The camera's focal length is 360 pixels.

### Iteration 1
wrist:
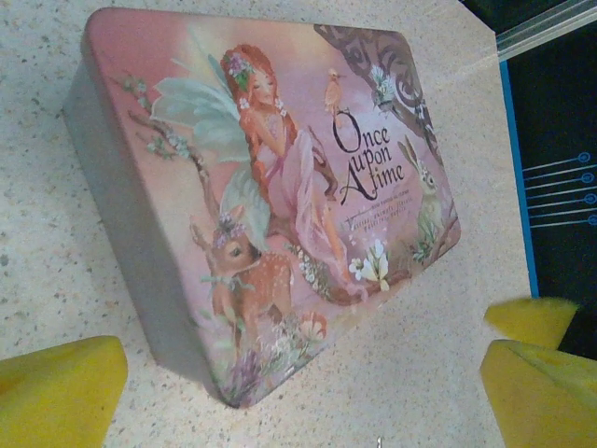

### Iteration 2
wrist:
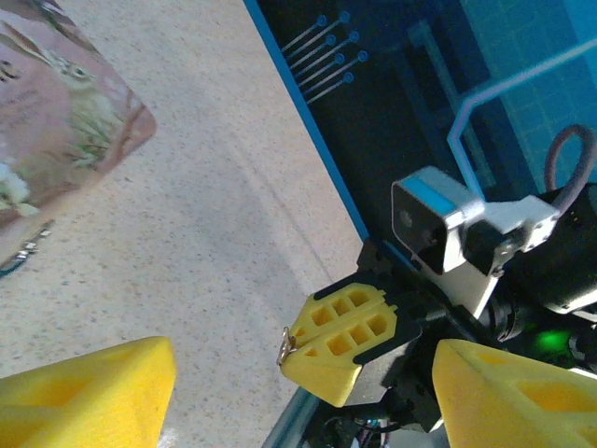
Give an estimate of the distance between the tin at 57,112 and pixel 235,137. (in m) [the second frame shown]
0.281 m.
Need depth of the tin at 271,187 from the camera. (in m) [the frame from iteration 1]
0.183 m.
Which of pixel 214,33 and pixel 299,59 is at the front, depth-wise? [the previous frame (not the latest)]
Pixel 214,33.
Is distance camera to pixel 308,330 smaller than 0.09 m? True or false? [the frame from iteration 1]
False.
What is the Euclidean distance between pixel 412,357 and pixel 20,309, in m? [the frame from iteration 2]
0.254 m.
